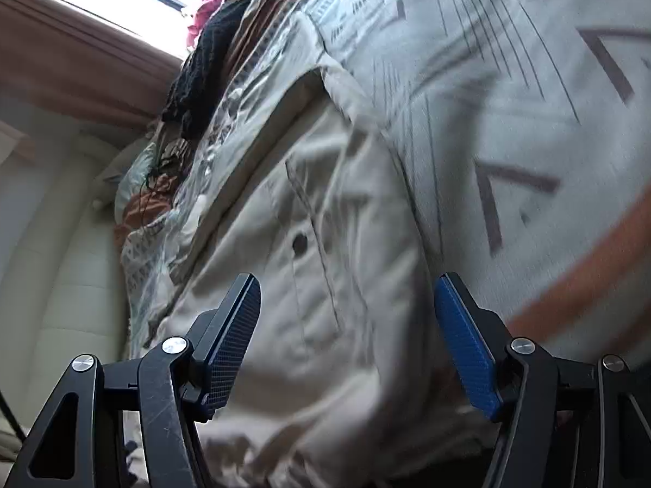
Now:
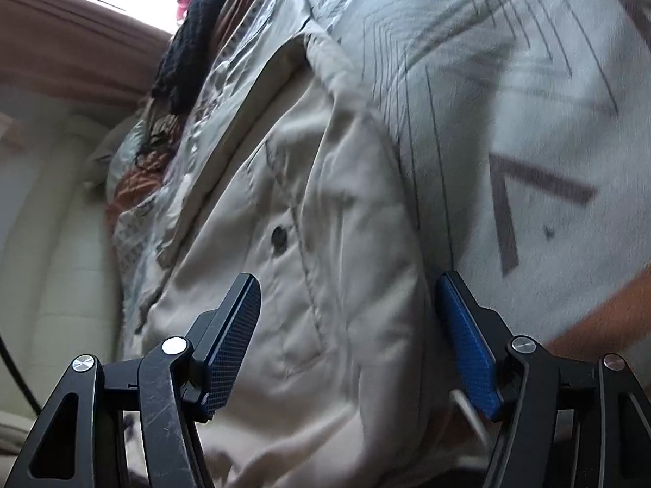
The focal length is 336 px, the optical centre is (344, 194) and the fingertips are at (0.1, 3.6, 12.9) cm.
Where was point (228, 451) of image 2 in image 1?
[246, 434]
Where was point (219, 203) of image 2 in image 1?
[241, 216]
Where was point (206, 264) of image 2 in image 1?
[226, 272]
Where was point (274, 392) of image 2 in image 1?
[294, 374]
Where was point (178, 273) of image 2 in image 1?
[196, 282]
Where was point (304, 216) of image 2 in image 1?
[323, 221]
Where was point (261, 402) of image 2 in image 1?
[280, 386]
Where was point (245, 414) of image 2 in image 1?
[265, 399]
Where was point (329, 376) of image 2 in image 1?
[347, 352]
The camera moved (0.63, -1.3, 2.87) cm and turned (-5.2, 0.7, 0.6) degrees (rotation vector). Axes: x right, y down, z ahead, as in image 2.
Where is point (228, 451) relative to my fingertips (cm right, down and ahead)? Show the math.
Match in image 1: (246, 434)
Lens distortion: too large to triangulate
Depth ≈ 13.5 cm
Right of the camera ≈ -6.3 cm
Down from the camera ≈ 14.0 cm
From the fingertips = (right, down, depth) − fingertips = (-6.3, 14.0, 13.5) − (0.1, 3.6, 12.9) = (-6.4, 10.4, 0.6) cm
Is that point where the fingertips would close? no
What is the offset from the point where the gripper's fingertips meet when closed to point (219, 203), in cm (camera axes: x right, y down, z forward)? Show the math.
Match in image 1: (241, 216)
Lens distortion: too large to triangulate
Depth ≈ 26.6 cm
Right of the camera ≈ -10.3 cm
Down from the camera ≈ 0.7 cm
From the fingertips = (right, down, depth) − fingertips = (-10.3, 0.7, 26.6) − (0.1, 3.6, 12.9) = (-10.4, -2.9, 13.7) cm
Is that point where the fingertips would close? no
